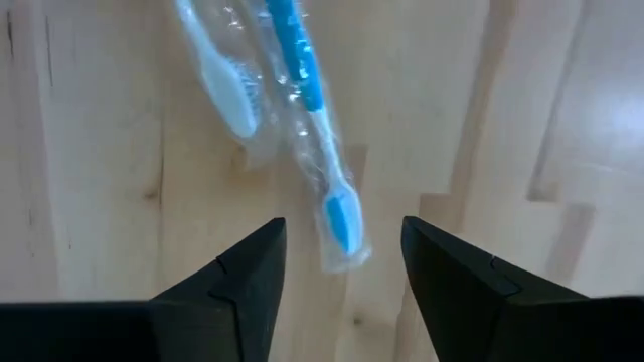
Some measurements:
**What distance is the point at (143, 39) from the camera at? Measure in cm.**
Depth: 12.5cm.

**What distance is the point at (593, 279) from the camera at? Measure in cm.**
Depth: 18.5cm.

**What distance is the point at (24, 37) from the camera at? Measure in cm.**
Depth: 12.0cm.

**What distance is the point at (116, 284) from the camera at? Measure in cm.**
Depth: 15.1cm.

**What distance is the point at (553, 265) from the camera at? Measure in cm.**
Depth: 17.9cm.

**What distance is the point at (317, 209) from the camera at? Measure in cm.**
Depth: 15.3cm.

